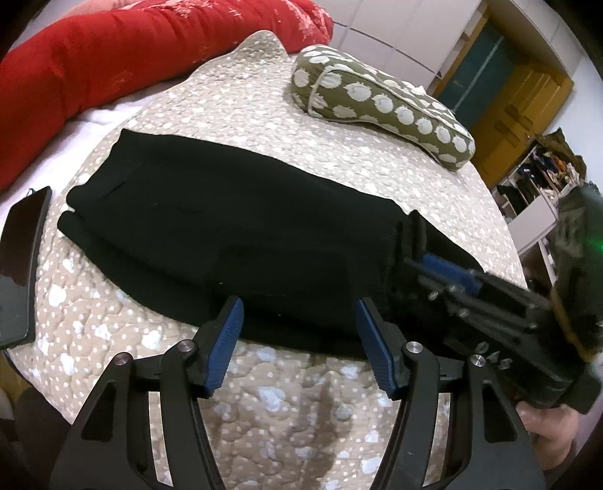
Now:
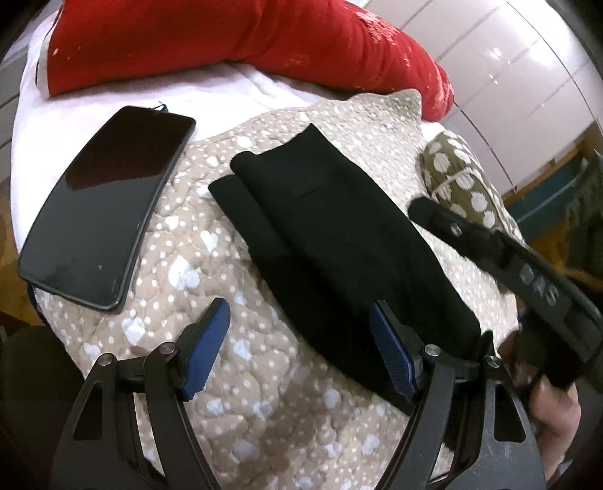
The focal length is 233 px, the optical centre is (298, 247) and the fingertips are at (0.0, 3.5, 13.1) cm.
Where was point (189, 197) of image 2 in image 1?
[54, 243]
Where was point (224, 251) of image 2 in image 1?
[77, 266]
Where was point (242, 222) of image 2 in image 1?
[77, 239]
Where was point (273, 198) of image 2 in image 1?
[86, 210]
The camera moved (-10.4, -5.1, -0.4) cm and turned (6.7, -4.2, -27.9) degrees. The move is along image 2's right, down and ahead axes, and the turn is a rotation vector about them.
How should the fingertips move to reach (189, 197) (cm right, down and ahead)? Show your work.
Same point in image 1: (54, 243)
Lens distortion: too large to triangulate
Depth by eye ≈ 13.2 cm
Right of the camera ≈ -6.8 cm
Down from the camera ≈ -3.1 cm
Offset = (right, down, depth) − fingertips = (-6.8, -3.1, 13.2) − (0.0, 3.5, 13.1) = (-6.8, -6.6, 0.1) cm
Would the fingertips close on that exact spot? no
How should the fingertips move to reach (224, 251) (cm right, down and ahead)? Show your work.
Same point in image 1: (77, 266)
Lens distortion: too large to triangulate
Depth by eye ≈ 13.1 cm
Right of the camera ≈ -4.3 cm
Down from the camera ≈ 0.3 cm
Offset = (right, down, depth) − fingertips = (-4.3, 0.3, 13.1) − (0.0, 3.5, 13.1) = (-4.3, -3.2, 0.0) cm
Would the fingertips close on that exact spot? no
